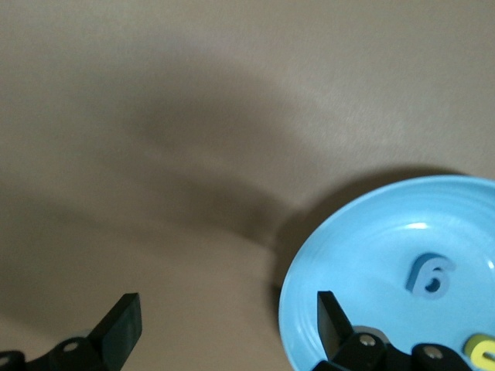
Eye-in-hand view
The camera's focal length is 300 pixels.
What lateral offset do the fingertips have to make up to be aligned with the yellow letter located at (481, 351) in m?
0.179 m right

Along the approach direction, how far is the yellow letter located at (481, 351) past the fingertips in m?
0.042 m

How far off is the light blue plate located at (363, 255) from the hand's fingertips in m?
0.105 m

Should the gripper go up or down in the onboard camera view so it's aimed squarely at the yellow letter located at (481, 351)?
Down

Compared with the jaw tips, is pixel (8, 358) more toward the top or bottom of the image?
Bottom

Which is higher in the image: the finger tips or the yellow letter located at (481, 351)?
The finger tips

